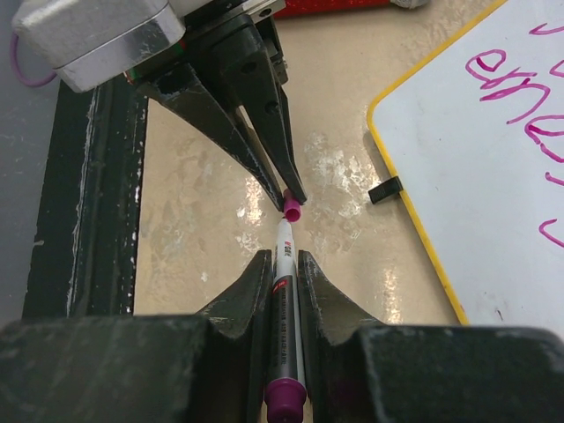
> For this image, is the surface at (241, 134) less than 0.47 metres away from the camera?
yep
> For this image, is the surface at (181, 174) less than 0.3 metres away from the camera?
nope
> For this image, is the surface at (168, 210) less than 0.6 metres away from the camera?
yep
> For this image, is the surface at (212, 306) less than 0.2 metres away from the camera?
yep
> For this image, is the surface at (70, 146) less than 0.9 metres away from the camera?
yep
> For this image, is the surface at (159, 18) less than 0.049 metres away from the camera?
nope
